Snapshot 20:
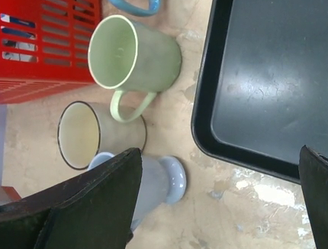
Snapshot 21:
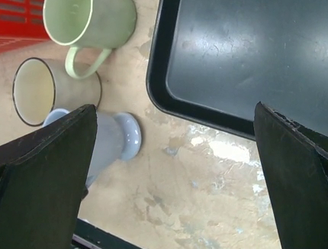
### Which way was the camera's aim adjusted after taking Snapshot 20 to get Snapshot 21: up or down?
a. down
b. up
a. down

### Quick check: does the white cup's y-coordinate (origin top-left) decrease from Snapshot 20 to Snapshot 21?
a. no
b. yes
b. yes

